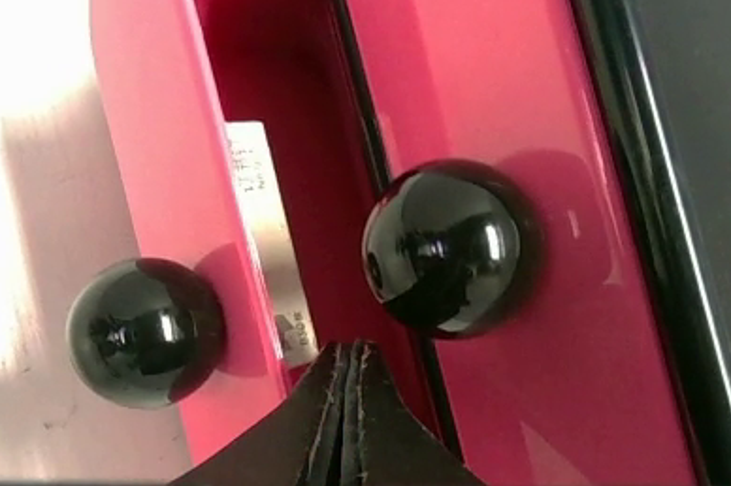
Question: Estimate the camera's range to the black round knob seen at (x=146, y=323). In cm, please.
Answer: 14.2 centimetres

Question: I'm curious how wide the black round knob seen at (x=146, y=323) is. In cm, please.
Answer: 3.0 centimetres

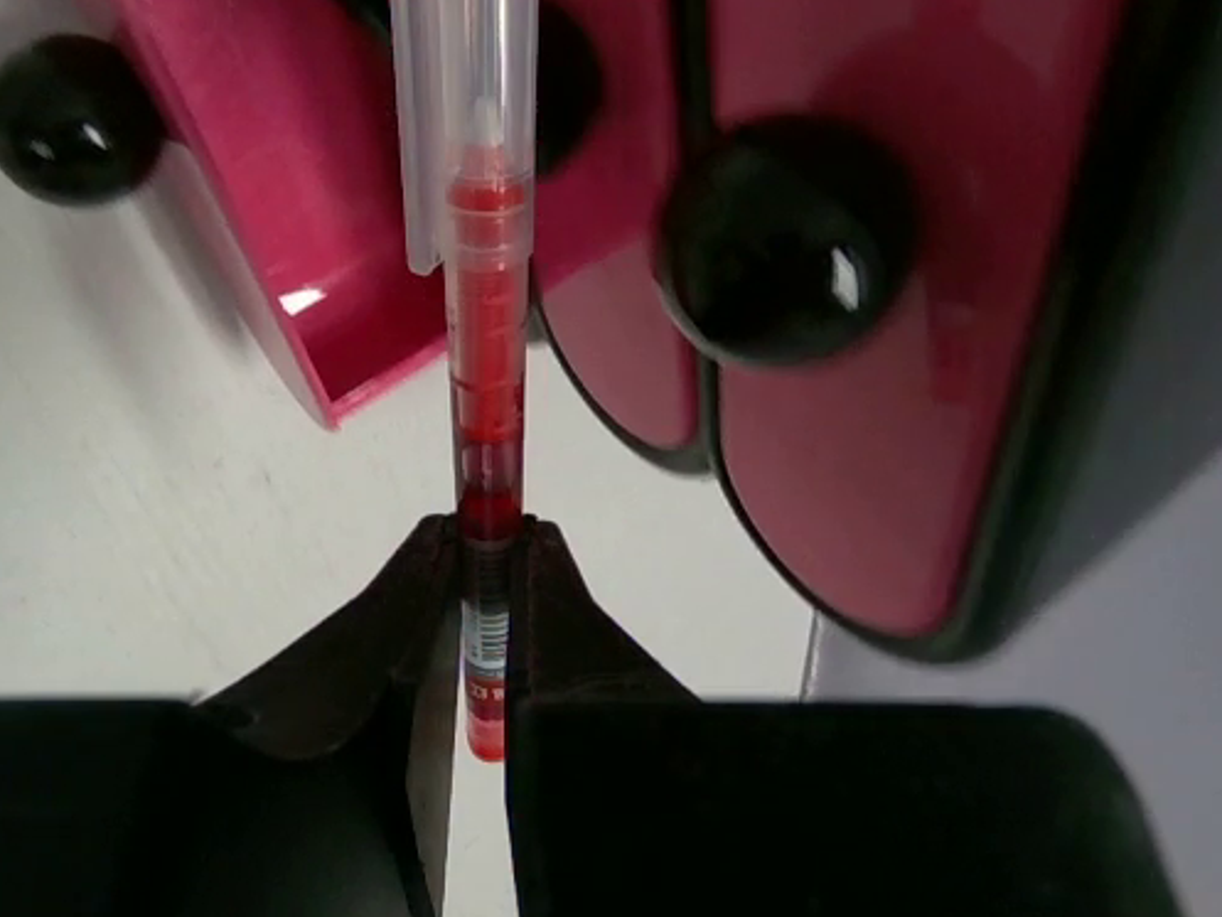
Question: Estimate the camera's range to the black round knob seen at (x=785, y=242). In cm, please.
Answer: 10.8 centimetres

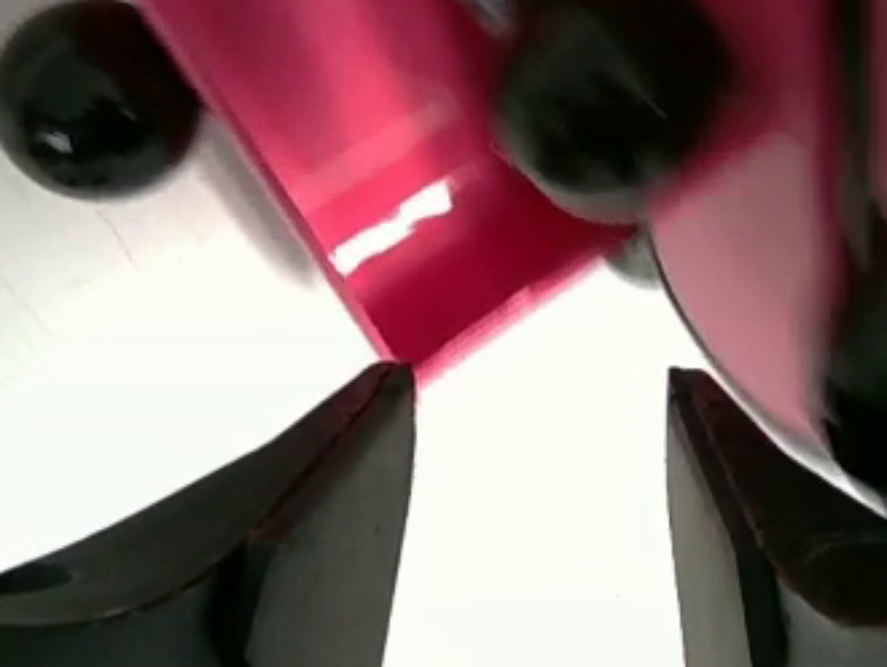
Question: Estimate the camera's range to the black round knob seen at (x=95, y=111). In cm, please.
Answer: 15.5 centimetres

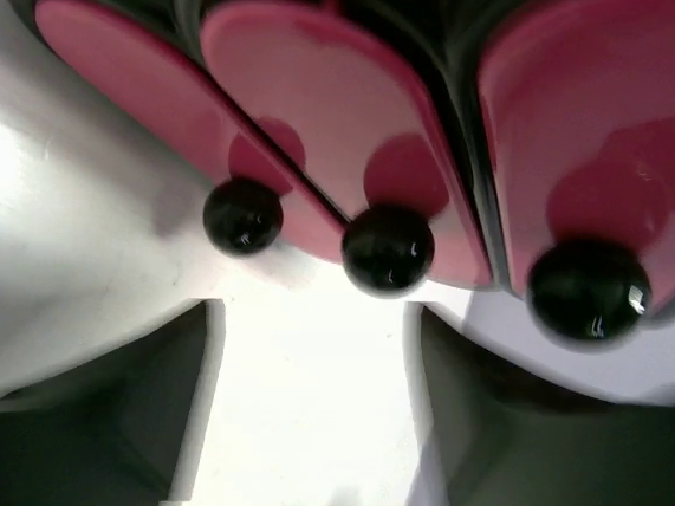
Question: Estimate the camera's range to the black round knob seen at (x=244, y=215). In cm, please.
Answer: 16.7 centimetres

